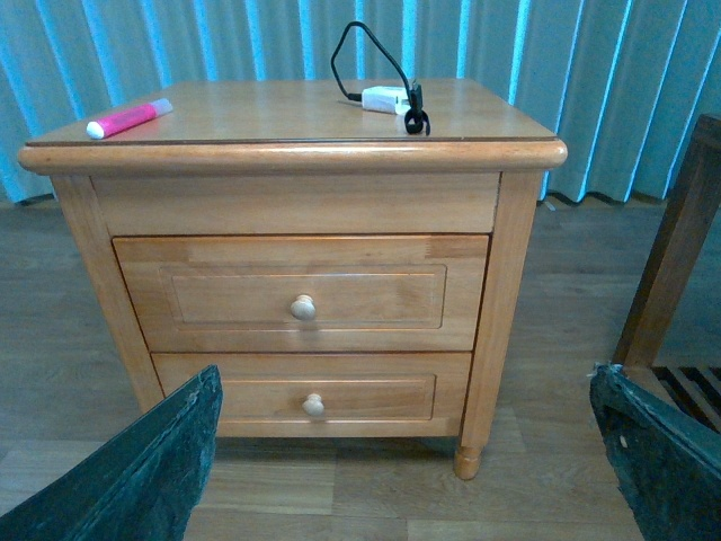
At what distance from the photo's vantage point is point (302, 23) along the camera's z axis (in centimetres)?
129.6

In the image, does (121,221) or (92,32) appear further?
(92,32)

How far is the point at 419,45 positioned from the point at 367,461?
1.18 meters

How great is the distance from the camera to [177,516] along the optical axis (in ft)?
0.27

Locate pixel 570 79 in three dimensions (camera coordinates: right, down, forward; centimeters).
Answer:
(65.3, -61.6, 139.1)

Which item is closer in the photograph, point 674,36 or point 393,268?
point 393,268

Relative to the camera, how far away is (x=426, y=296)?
0.47 m

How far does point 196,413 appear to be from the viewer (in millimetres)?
89

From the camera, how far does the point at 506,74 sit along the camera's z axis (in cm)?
136.5

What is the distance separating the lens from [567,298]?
42.20 inches

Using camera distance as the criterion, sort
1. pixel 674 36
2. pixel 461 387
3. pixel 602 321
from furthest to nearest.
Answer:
pixel 674 36 > pixel 602 321 > pixel 461 387

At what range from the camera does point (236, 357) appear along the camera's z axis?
0.52 metres

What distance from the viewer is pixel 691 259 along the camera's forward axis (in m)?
0.66

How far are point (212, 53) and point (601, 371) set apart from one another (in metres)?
1.50

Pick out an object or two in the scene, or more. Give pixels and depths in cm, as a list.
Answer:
- round knob (303,308): 45.3 cm

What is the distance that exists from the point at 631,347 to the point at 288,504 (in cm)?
60.6

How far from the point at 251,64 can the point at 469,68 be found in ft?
2.17

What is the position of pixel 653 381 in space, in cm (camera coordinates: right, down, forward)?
(50.1, 18.0, 76.1)
